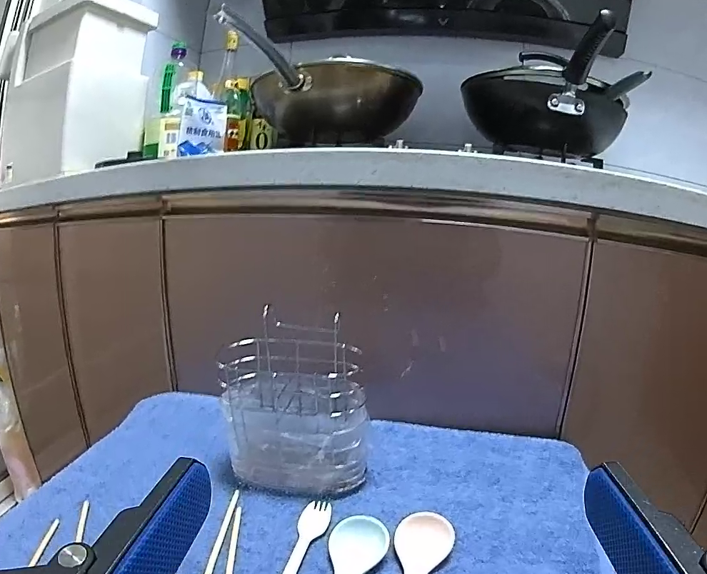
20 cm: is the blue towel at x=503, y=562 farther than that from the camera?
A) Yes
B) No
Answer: A
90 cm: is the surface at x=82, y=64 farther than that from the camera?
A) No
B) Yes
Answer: A
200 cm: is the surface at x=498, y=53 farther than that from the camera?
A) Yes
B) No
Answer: B
